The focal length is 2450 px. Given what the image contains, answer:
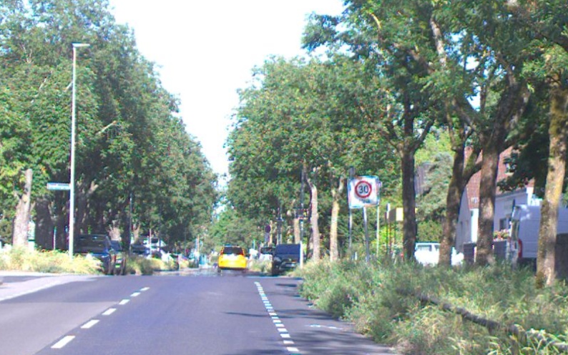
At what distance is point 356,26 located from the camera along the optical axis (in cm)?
5884

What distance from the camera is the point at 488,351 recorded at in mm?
22972

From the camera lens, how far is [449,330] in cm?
2865

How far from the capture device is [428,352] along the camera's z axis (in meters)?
29.2

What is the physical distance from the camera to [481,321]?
2761cm

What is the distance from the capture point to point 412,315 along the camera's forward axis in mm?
34612
